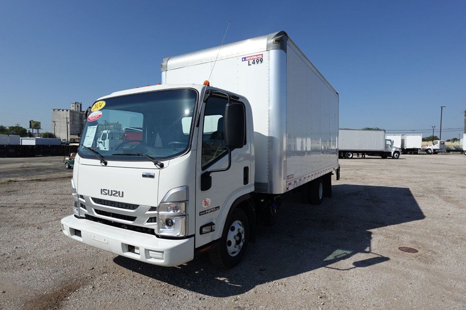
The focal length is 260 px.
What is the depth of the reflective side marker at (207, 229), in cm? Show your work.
Edges: (199, 231), (215, 226)
Real size across the view ≈ 16.1 cm
Size in the image = √((215 - 199)² + (231 - 226)²) = 17 px
Distance = focal length · real size / size in the image = 260 · 16.1 / 17 = 246.2 cm
